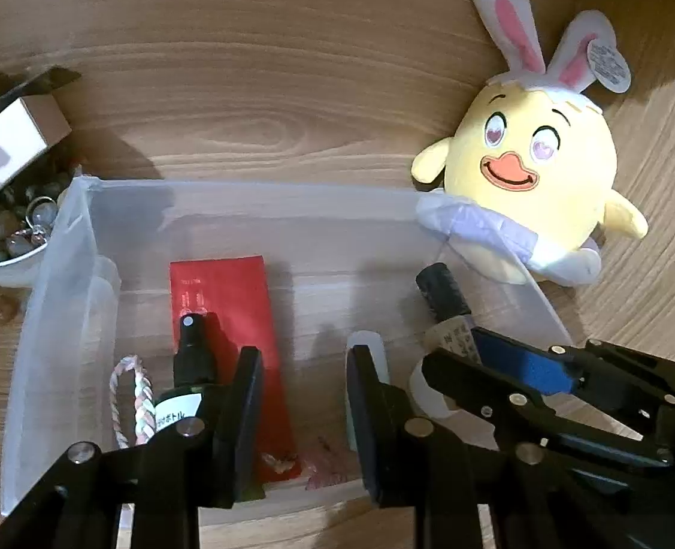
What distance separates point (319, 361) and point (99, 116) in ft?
0.73

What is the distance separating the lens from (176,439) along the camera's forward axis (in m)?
0.07

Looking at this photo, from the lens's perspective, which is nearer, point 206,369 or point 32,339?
point 32,339

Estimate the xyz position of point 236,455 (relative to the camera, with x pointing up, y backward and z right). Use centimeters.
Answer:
(-4.1, -7.4, -2.2)

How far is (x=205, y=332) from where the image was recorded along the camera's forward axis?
0.549 ft

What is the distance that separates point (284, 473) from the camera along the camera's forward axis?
15.8 cm

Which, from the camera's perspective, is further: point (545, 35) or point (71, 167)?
point (545, 35)

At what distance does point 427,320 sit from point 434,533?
0.700 ft

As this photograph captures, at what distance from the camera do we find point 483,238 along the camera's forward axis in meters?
0.25

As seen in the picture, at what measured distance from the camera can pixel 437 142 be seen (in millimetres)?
335

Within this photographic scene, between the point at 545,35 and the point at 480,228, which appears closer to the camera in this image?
the point at 480,228

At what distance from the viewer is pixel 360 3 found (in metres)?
0.21

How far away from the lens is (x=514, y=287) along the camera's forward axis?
218mm

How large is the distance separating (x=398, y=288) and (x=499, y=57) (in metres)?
0.24

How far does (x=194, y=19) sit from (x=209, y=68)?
3.9 centimetres

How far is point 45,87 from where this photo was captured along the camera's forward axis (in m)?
0.15

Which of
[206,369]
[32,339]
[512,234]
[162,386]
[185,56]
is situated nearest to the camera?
[32,339]

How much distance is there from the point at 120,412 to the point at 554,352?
21.2 centimetres

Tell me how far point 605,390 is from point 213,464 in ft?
0.52

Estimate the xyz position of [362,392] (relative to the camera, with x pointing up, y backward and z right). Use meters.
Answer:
(-0.032, -0.098, 0.007)

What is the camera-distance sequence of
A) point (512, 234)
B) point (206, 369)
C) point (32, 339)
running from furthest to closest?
point (512, 234), point (206, 369), point (32, 339)

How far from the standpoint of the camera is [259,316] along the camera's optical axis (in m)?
0.20

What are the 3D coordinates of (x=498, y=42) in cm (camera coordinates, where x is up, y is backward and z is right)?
(20.1, -25.6, 14.7)
